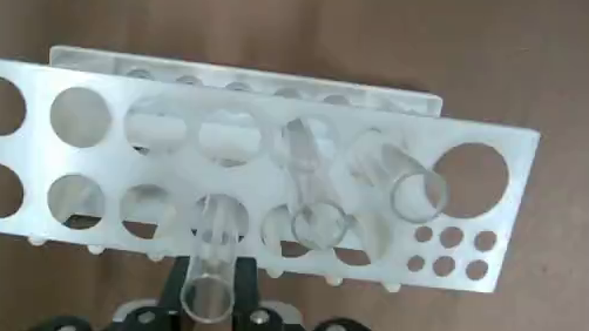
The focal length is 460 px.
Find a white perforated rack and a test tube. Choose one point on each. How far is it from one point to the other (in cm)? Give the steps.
White perforated rack: pixel (160, 125), depth ≈ 17.7 cm
Test tube: pixel (207, 297), depth ≈ 13.0 cm
Gap across the image ≈ 5.5 cm
Depth gap = 17.7 − 13.0 = 4.7 cm
Total distance = √(gap across the image² + depth gap²) = √(5.5² + 4.7²) = 7.2 cm
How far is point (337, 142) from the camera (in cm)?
16.8
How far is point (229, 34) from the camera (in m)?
0.253
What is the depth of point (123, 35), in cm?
25.5
